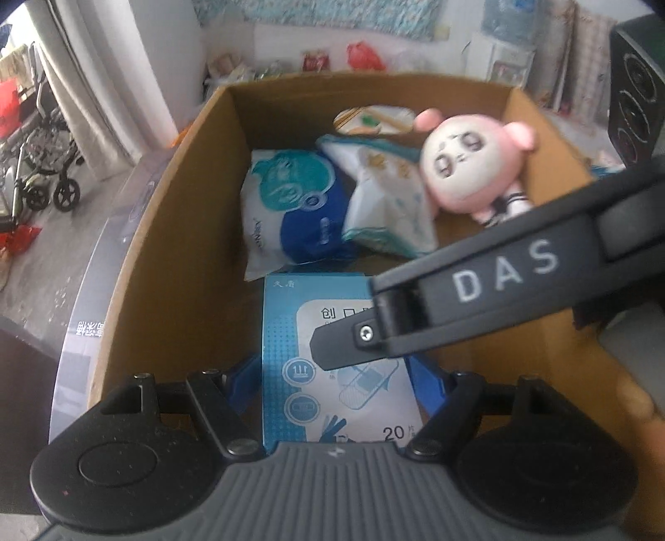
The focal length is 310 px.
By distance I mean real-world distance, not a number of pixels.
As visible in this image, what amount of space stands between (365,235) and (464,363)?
115 millimetres

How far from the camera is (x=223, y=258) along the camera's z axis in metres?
0.23

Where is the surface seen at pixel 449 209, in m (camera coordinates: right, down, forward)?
(0.101, -0.065, 0.256)

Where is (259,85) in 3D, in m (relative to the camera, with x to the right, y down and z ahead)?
(-0.071, -0.182, 0.238)

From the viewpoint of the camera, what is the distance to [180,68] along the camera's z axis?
1.07m

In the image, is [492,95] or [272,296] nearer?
[272,296]

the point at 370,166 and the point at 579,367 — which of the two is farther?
the point at 370,166

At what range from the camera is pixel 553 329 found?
18.8 centimetres

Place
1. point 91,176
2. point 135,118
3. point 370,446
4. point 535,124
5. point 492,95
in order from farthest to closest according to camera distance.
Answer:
point 91,176 → point 135,118 → point 492,95 → point 535,124 → point 370,446

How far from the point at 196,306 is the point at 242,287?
0.162ft

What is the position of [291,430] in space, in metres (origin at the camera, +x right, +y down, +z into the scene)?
(-0.018, 0.061, 0.115)

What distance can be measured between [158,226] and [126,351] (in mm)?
74

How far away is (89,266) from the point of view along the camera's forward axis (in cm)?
34.2

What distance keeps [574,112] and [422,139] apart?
71.21 inches

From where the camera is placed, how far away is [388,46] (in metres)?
1.27

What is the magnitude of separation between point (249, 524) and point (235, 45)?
1.89 metres

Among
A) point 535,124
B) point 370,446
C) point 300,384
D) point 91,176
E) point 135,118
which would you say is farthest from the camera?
point 91,176

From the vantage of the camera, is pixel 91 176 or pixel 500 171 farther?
pixel 91 176

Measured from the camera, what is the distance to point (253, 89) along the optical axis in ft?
0.79

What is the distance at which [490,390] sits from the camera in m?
0.09

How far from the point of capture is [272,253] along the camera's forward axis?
8.73 inches

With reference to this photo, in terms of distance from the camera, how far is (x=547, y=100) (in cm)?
120.9

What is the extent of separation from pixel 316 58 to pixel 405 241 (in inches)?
65.13
